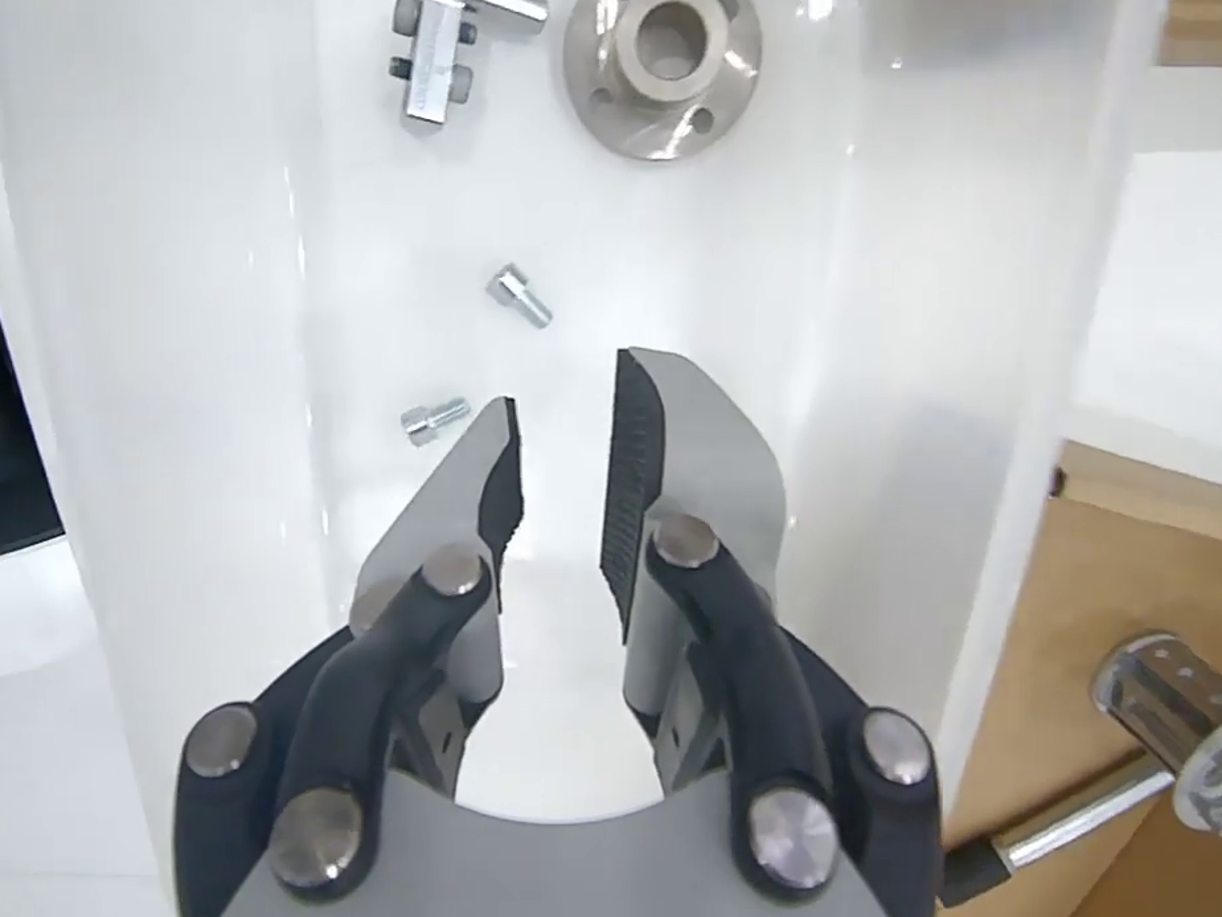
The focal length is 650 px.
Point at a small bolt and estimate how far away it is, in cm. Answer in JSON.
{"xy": [507, 286], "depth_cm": 20.9}
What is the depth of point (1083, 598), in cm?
25.3
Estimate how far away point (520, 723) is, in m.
0.26
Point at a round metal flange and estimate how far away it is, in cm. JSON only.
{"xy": [665, 35], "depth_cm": 18.3}
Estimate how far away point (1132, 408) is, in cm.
22.8
